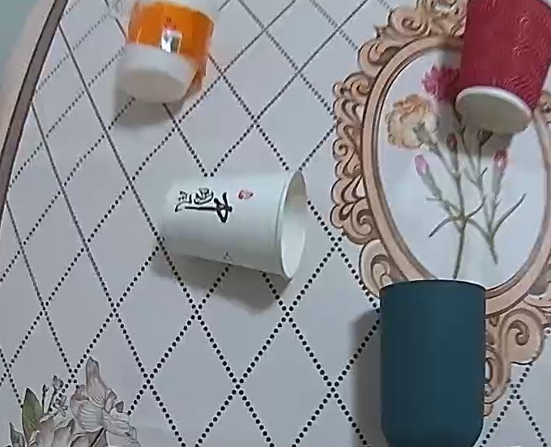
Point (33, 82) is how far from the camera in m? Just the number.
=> 0.458
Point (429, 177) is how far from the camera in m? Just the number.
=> 0.374
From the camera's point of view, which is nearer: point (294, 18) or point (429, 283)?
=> point (429, 283)
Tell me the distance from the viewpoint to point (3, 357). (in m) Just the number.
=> 0.362
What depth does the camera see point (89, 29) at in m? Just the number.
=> 0.473
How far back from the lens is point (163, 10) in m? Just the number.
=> 0.371
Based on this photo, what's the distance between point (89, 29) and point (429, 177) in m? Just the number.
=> 0.370
